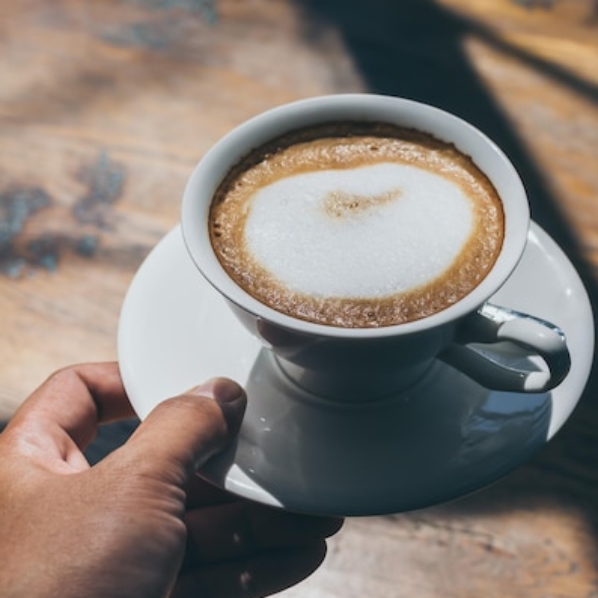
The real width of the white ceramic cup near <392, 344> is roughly 8.7 cm.
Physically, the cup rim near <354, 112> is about 10.3 cm in length.
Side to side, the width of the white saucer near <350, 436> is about 13.2 cm.
